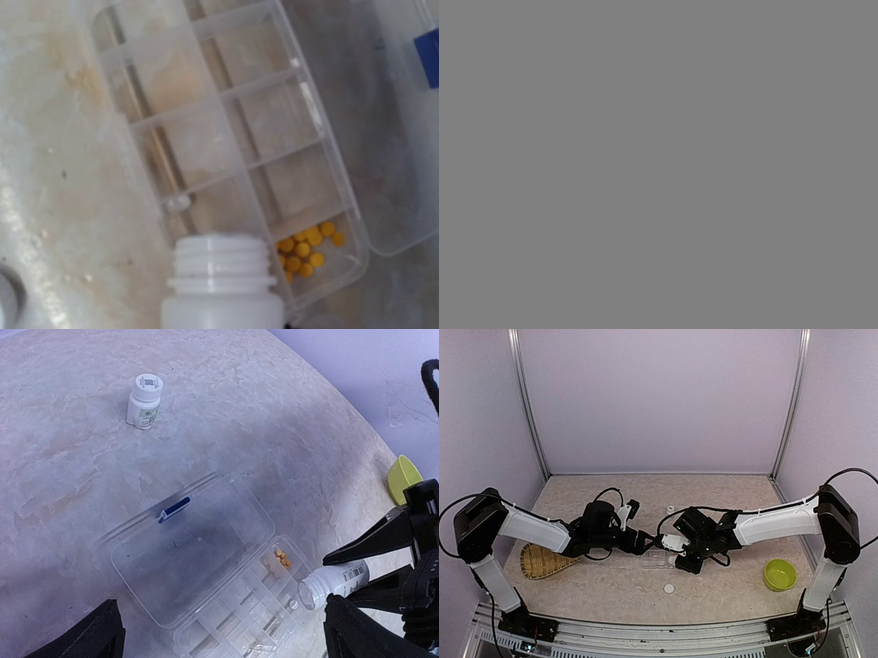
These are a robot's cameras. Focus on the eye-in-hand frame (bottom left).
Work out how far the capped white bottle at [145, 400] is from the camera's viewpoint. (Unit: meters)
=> It's roughly 0.191 m from the lens.
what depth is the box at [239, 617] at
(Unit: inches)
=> 6.8 in from the camera.
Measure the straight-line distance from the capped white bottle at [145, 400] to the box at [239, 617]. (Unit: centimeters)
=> My estimate is 19.4 cm.
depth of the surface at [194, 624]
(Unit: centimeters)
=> 15.7 cm, roughly.
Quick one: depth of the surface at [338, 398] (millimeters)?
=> Somewhere near 488 mm.
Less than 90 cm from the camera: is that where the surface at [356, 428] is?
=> Yes.
